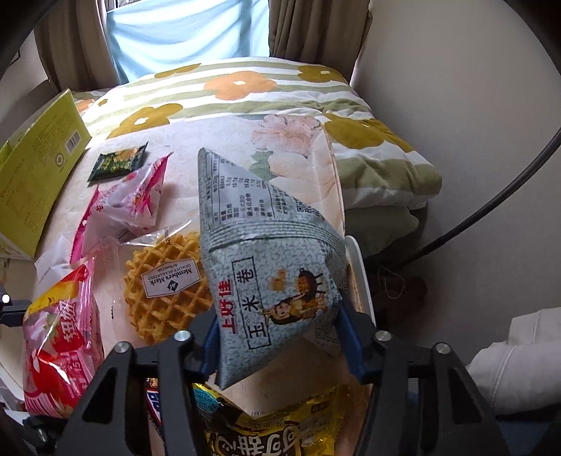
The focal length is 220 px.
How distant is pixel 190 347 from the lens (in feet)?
0.23

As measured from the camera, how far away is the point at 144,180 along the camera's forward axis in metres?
0.17

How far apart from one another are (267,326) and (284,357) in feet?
0.26

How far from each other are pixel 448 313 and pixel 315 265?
662 millimetres

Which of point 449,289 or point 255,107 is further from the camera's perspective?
point 255,107

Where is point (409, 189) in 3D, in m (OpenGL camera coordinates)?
(0.283, 0.109, -0.408)

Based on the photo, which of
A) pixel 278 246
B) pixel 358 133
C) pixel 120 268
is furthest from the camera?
pixel 358 133

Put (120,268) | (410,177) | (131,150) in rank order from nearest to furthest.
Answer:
(120,268)
(131,150)
(410,177)

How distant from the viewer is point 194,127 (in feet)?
0.84

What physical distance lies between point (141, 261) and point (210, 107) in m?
0.66

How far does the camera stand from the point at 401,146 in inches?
17.05

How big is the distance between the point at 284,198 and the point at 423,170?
452mm

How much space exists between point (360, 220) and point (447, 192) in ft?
1.09

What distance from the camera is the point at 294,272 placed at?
0.274ft

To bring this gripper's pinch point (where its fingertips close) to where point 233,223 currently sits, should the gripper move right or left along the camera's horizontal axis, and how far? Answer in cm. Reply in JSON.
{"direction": "left", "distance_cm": 2.0}

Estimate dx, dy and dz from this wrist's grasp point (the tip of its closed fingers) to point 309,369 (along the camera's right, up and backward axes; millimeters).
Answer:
(19, -58, -5)

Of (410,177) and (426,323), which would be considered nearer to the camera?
(410,177)

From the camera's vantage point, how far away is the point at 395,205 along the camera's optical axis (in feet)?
1.48

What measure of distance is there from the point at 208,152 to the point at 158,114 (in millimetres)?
718

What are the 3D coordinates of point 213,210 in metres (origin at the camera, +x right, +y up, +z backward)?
(-0.029, 0.012, -0.091)

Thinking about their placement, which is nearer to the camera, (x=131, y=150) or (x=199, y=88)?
(x=131, y=150)

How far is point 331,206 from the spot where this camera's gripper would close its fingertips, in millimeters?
98

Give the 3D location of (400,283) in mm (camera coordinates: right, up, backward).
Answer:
(357, -132, -563)

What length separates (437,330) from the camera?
50.8 cm

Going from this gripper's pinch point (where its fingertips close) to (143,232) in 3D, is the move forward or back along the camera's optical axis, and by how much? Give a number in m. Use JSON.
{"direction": "forward", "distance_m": 0.041}

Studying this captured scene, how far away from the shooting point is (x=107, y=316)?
136 mm

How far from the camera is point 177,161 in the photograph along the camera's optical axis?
22.3 cm
